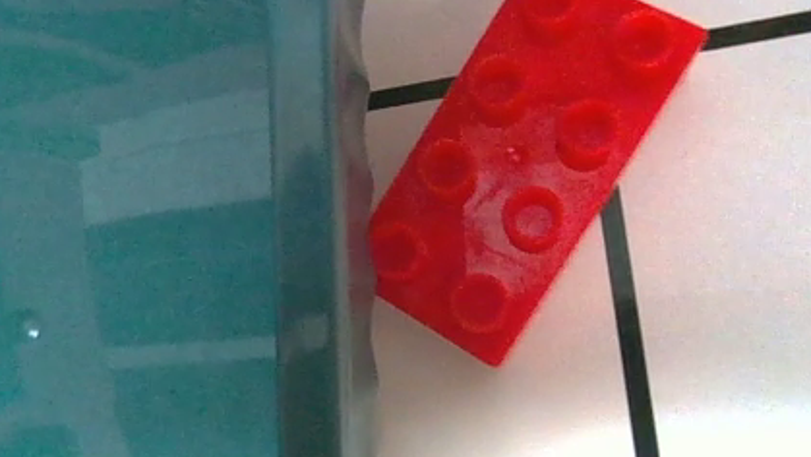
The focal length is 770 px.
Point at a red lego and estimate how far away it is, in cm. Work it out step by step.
Pixel: (525, 146)
Opposite edges: (443, 103), (604, 202)
Apparent size = sqrt((604 - 443)**2 + (202 - 103)**2) = 189 px
True size ~ 3.4 cm
Distance = focal length * true size / apparent size = 770 * 3.4 / 189 = 13.9 cm
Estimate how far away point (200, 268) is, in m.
0.152
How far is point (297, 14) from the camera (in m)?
0.068
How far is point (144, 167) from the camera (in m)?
0.158
